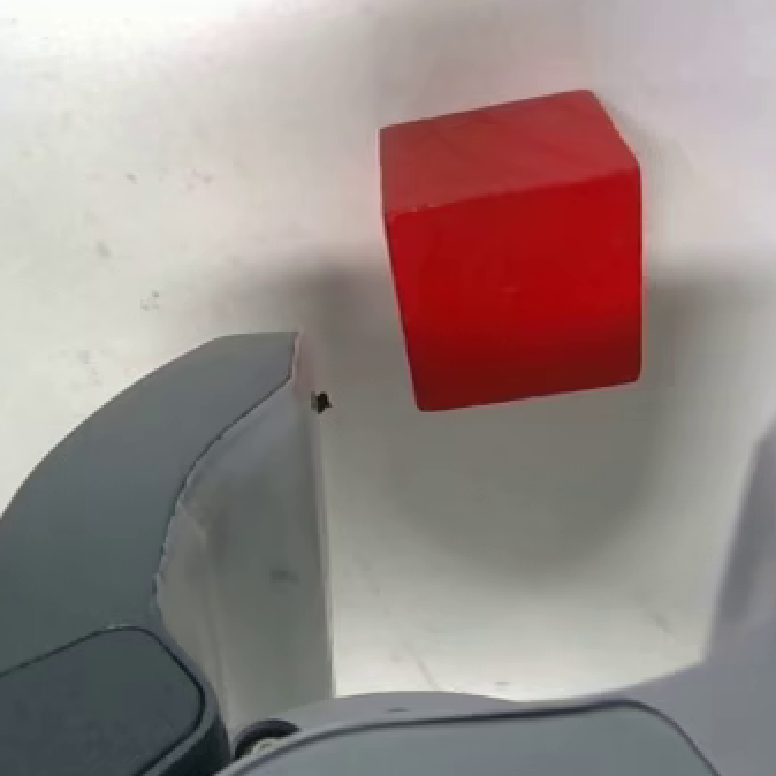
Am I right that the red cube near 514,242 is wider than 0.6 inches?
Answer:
yes
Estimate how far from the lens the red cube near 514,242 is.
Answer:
14.0 centimetres
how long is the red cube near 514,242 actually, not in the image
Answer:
5.4 centimetres
